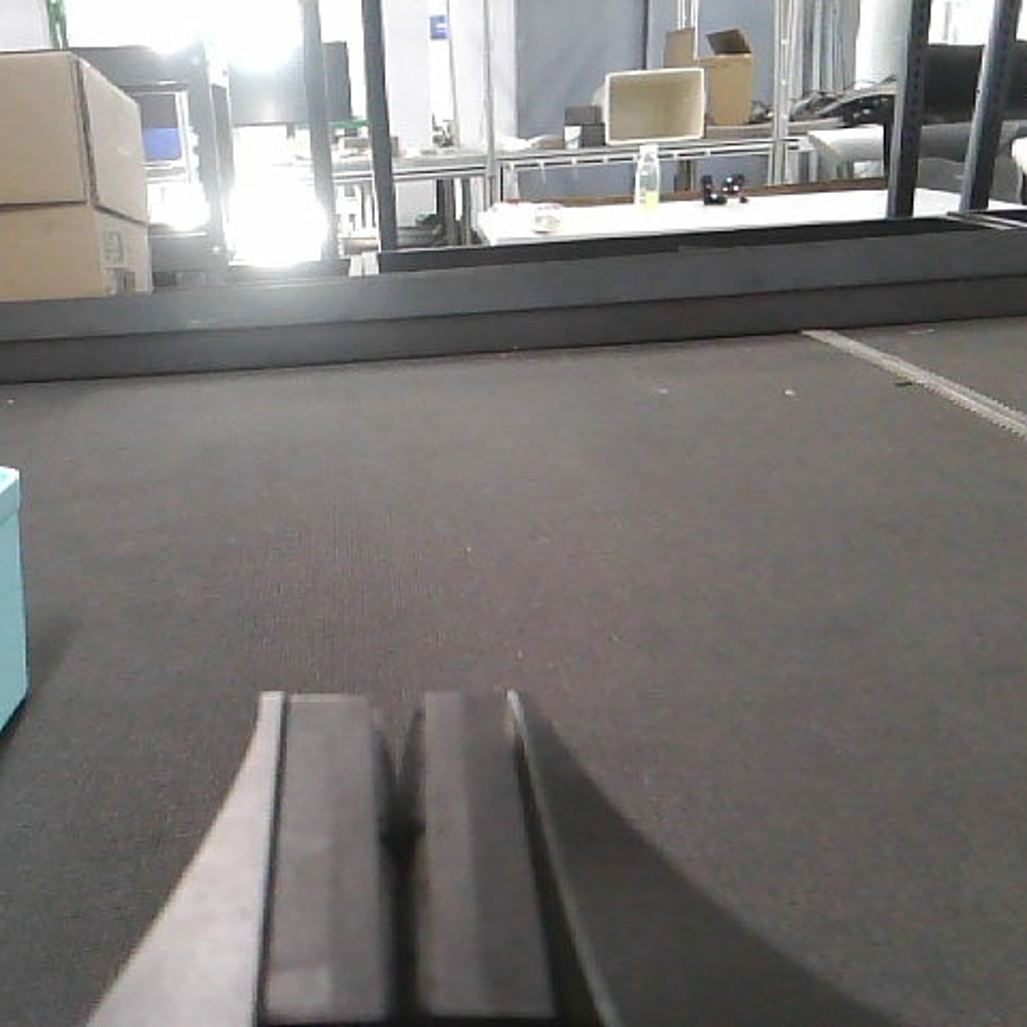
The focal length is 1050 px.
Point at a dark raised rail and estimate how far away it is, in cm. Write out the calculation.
Location: (394, 309)
Edges: (388, 273), (394, 359)
Size in pixels = √((394 − 388)² + (359 − 273)²) = 86 px
Physical size ≈ 7.8 cm
Distance from the camera = focal length × physical size ÷ size in pixels = 1050 × 7.8 ÷ 86 = 95.2 cm
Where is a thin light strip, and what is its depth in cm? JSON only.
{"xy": [948, 390], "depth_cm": 79.7}
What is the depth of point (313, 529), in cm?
60.4
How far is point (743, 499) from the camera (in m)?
0.61
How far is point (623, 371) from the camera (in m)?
0.90
